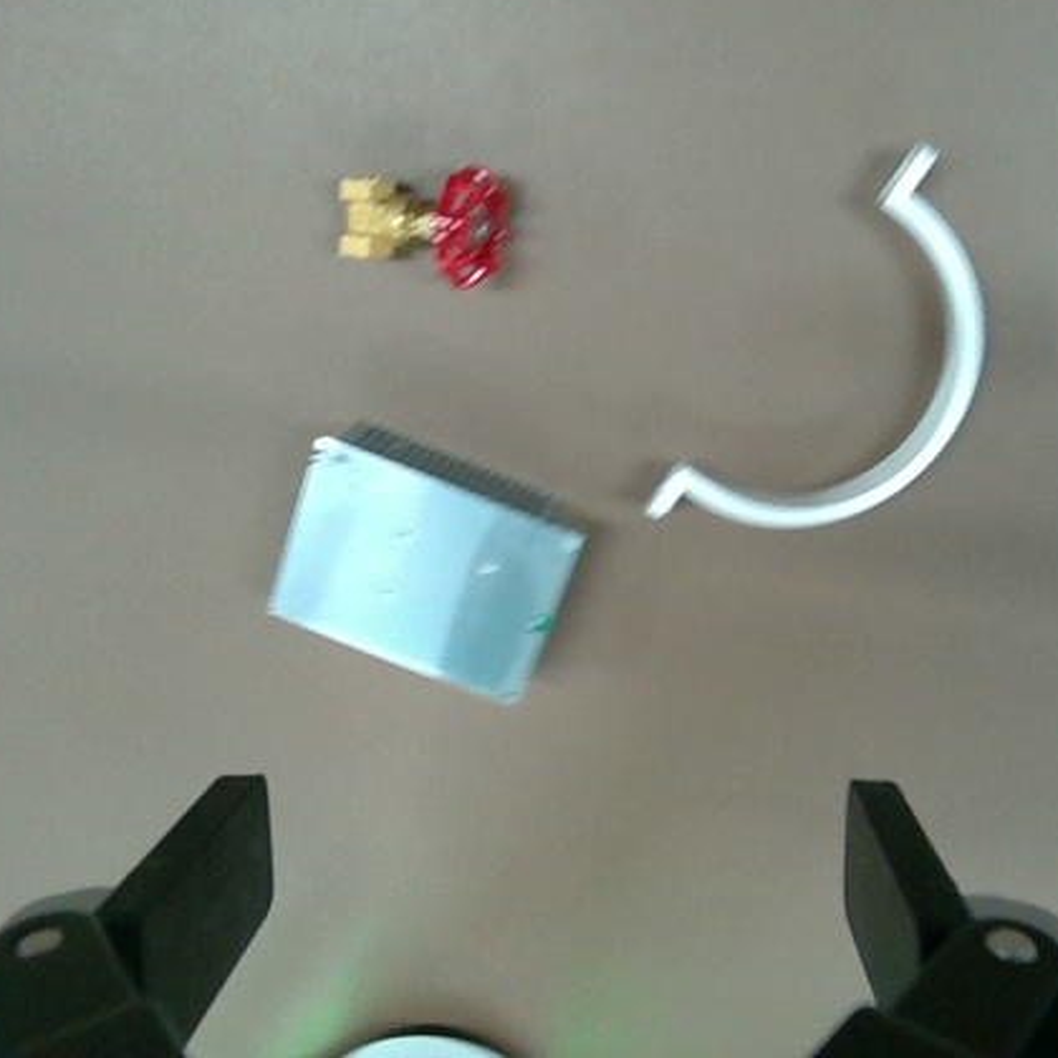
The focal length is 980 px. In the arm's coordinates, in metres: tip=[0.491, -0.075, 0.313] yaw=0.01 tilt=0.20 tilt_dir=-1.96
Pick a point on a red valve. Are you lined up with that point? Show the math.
Red valve: at (473, 205)
Spot straight below the gripper: (648, 414)
Error right in the image ≈ -0.070 m
Error up in the image ≈ 0.100 m
Image right, in the arm's axes = (cos(yaw), sin(yaw)) = (cos(0.01), sin(0.01)) = (1.000, 0.010)
Image up, in the arm's axes = (-sin(yaw), cos(yaw)) = (-0.010, 1.000)
Move = error right * image right + error up * image up = -0.070 * (1.000, 0.010) + 0.100 * (-0.010, 1.000) = (-0.071, 0.099) m
Goal = tip + move = (0.491, -0.075) + (-0.071, 0.099) = (0.420, 0.024) m
Distance to move = sqrt((-0.071)^2 + 0.099^2) = 0.122 m
Lined up (within 0.02 m)? 0.122 >= 0.02, so no
